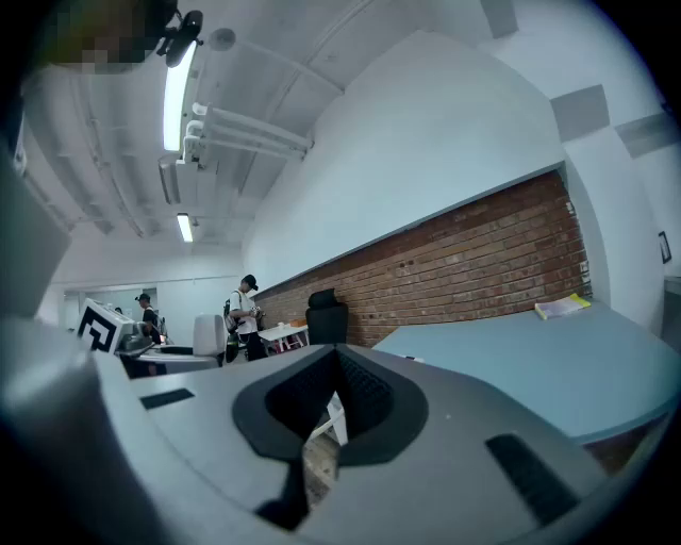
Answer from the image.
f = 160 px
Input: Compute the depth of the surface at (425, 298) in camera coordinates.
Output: 99.6 centimetres
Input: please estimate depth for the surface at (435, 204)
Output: 79.0 centimetres
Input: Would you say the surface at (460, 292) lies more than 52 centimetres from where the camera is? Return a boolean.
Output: true
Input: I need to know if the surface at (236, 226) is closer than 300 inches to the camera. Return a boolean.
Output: true
